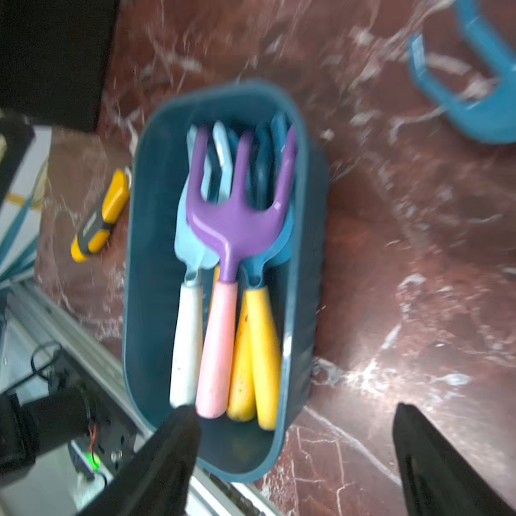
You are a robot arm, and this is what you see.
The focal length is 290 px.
Measured from the camera, is the pink handle at <216, 359> closer or farther than the small yellow-and-black handle at <93, 235>?
Options: farther | closer
Answer: closer
Moving the small yellow-and-black handle at <93, 235> toward the pink handle at <216, 359>: is that a move to the left or to the right in this view?
Options: left | right
Answer: right
Assuming the small yellow-and-black handle at <93, 235> stays put, should the pink handle at <216, 359> be carried down or up in the picture to reach it?
Options: up | down
Answer: up
